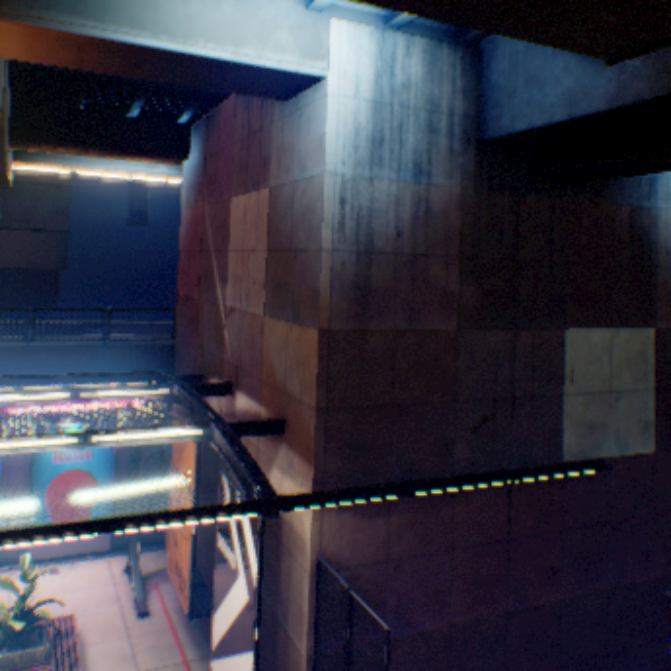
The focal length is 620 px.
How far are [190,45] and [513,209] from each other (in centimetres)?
775

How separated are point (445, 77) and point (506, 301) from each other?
5020 millimetres

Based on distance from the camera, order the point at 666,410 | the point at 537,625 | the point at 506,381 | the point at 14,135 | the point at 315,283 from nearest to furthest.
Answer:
the point at 315,283, the point at 506,381, the point at 537,625, the point at 666,410, the point at 14,135

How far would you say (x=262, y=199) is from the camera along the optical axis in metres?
14.7

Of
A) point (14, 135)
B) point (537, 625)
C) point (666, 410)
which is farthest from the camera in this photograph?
point (14, 135)

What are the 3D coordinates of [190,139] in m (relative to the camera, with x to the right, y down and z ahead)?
(-5.21, -7.06, 21.22)

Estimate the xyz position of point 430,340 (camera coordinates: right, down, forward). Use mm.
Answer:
(1915, -1, 13143)

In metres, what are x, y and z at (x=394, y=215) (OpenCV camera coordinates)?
(1.18, -2.48, 12.43)

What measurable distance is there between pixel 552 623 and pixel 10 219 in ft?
119

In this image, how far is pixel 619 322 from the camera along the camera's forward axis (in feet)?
51.1

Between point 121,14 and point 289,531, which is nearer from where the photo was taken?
point 121,14

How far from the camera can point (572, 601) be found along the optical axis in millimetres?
15679

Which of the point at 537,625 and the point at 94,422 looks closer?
the point at 537,625

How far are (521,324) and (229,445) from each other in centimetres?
691

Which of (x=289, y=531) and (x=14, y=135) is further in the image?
(x=14, y=135)

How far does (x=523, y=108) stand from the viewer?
39.1ft

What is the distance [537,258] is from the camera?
14.2 m

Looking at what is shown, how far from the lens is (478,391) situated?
13.9 m

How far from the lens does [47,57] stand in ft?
34.6

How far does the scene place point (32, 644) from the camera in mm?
16090

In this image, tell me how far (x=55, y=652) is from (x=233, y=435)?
28.2ft

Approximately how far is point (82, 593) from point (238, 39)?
1721 centimetres

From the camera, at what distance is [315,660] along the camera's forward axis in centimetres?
1264
